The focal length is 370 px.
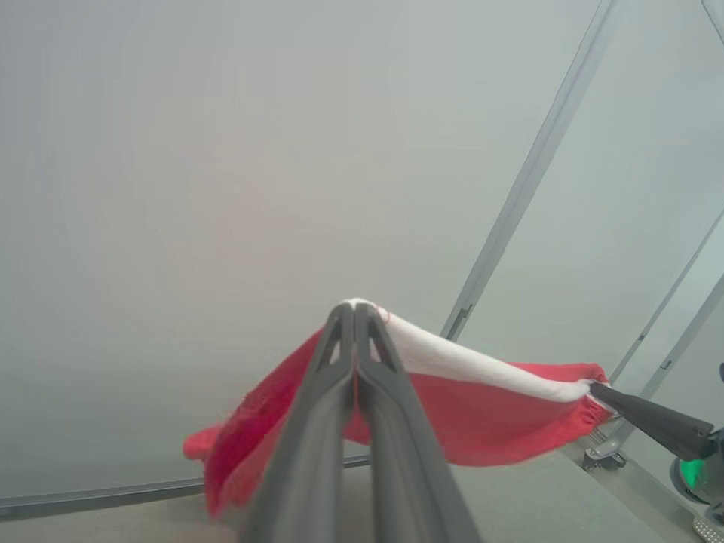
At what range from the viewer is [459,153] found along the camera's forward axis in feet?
1.90

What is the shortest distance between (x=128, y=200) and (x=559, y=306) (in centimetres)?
96.4

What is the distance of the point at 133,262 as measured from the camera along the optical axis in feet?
1.36

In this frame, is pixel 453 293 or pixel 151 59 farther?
pixel 453 293

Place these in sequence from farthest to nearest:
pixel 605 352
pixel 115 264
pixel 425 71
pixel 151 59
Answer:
pixel 605 352
pixel 425 71
pixel 115 264
pixel 151 59

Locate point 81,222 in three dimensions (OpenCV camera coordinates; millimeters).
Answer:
(-286, -50, 367)

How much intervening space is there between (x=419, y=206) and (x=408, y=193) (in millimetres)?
34

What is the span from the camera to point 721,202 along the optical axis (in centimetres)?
120.1

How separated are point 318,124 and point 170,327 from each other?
0.32 meters

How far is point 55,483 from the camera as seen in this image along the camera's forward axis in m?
0.50

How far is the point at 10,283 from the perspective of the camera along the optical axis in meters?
0.36

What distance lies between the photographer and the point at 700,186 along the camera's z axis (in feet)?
3.51

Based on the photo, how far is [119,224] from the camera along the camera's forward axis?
385 millimetres

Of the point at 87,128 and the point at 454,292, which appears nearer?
the point at 87,128

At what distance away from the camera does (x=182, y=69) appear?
34.0 centimetres

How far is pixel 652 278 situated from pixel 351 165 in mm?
1166

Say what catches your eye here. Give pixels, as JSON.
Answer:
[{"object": "garment", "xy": [480, 422]}]

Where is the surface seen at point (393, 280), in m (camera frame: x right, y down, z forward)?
(0.052, 0.015, 0.635)
